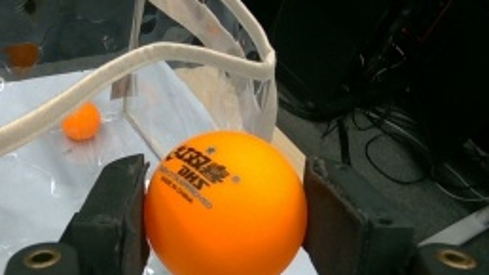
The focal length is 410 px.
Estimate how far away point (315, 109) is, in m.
1.60
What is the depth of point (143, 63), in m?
0.22
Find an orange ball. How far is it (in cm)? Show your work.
Position in the image: (80, 124)
Edge pixels: (69, 137), (97, 109)
Apparent span = sqrt((97 - 69)^2 + (137 - 109)^2) = 40 px
Actual span: about 4.0 cm
Distance from the camera = focal length * actual span / apparent span = 410 * 4.0 / 40 = 41.0 cm
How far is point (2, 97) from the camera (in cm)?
44.1
